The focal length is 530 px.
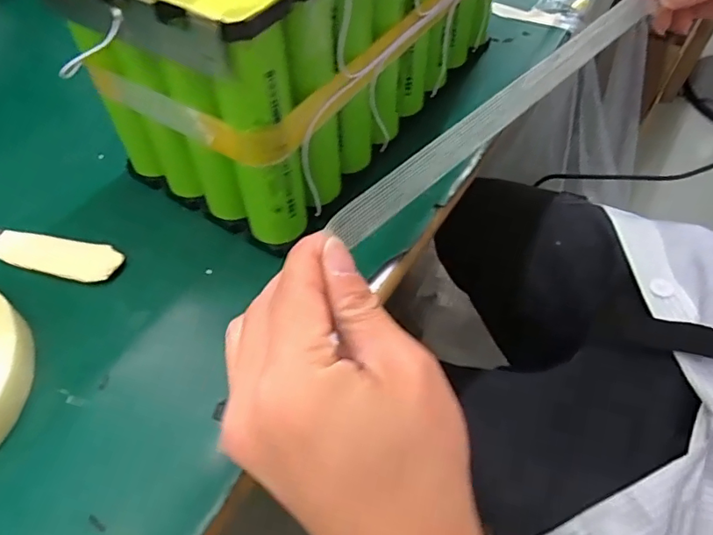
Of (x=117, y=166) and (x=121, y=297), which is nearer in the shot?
(x=121, y=297)

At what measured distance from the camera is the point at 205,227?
1.042 feet

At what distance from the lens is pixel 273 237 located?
294mm

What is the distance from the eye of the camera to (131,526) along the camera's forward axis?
22.0 centimetres

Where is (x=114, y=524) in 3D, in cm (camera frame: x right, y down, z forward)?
(-10.1, 10.7, 22.0)

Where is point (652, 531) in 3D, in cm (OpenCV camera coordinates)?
(20.9, 18.6, 38.7)

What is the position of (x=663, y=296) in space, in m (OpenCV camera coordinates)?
(0.276, 0.026, 0.484)

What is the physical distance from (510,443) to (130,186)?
370 mm

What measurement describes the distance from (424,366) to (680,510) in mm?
317

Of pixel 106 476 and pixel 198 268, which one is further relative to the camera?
pixel 198 268

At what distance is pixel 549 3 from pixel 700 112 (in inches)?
49.49

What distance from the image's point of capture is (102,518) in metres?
0.222

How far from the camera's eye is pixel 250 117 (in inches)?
8.98

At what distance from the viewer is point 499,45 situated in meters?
0.431

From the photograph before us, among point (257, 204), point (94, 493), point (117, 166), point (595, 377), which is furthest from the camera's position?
point (595, 377)

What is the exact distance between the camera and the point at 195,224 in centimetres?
31.9

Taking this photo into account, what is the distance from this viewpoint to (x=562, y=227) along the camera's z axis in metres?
0.555

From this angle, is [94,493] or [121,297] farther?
[121,297]

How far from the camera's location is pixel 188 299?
0.939ft

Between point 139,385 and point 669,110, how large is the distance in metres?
1.602

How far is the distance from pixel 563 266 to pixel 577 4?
250 millimetres

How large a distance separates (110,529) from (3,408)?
8.0 cm

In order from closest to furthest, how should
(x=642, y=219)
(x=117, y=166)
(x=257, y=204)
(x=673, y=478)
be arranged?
(x=257, y=204) < (x=117, y=166) < (x=673, y=478) < (x=642, y=219)
